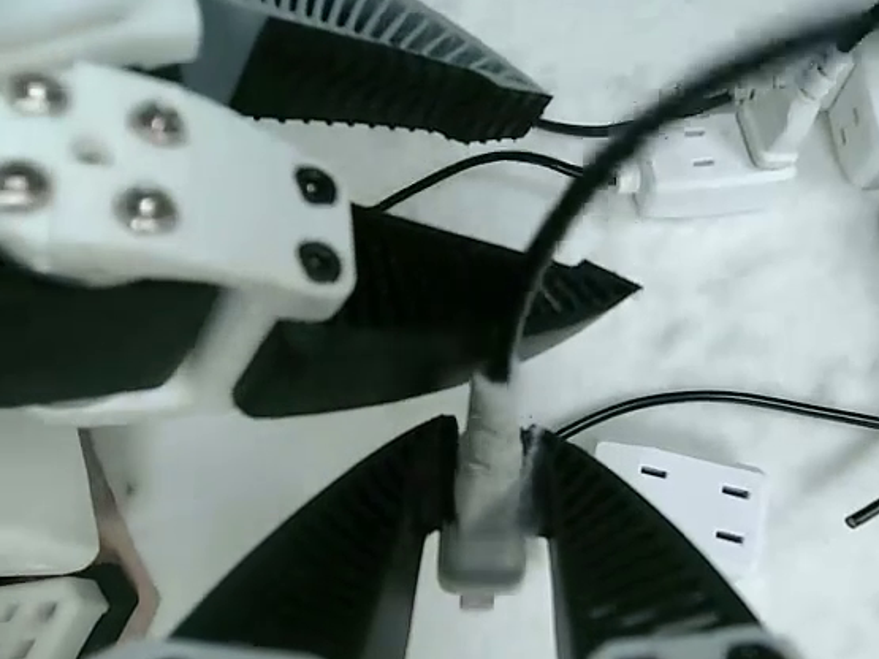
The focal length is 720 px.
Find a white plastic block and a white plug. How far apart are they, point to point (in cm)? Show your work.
White plastic block: pixel (48, 615), depth ≈ 17.9 cm
White plug: pixel (699, 171), depth ≈ 24.0 cm
Gap in the image plane ≈ 21.8 cm
Depth gap = 24.0 − 17.9 = 6.1 cm
Total distance = √(gap in the image plane² + depth gap²) = √(21.8² + 6.1²) = 22.6 cm
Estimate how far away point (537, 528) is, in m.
0.12
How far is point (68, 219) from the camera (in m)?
0.07
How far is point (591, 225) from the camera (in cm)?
24.9
